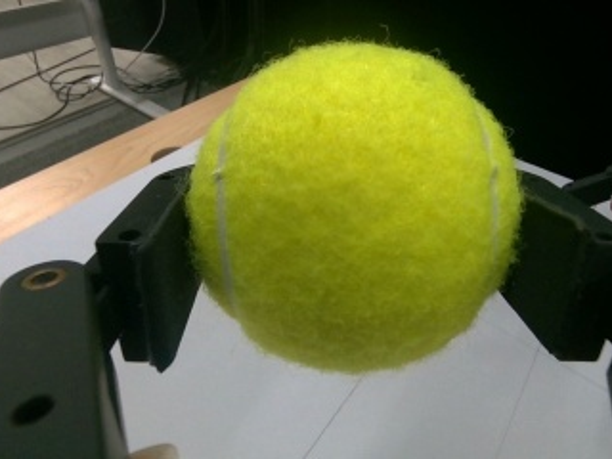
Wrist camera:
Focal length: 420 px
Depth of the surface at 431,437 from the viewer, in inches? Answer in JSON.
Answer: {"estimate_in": 10}
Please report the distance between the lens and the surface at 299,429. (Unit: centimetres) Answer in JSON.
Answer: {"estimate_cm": 25}
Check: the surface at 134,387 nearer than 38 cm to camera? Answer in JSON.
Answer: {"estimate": true}
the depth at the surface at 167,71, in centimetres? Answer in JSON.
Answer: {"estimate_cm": 213}
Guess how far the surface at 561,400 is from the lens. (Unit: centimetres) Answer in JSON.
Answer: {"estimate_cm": 28}
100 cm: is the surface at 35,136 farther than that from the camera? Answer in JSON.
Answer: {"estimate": true}
